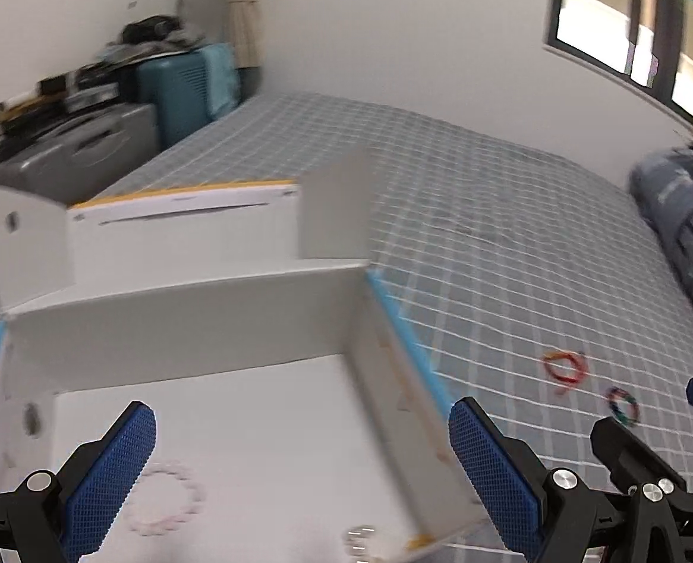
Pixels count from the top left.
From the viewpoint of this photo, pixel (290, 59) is 1.124 metres away.
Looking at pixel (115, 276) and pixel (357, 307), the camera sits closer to pixel (357, 307).
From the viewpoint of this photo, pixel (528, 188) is 0.914 metres away.
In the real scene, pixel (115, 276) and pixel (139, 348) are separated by 0.207 metres, point to point.
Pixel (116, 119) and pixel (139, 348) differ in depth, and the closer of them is pixel (139, 348).
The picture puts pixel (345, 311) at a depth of 0.350 metres.
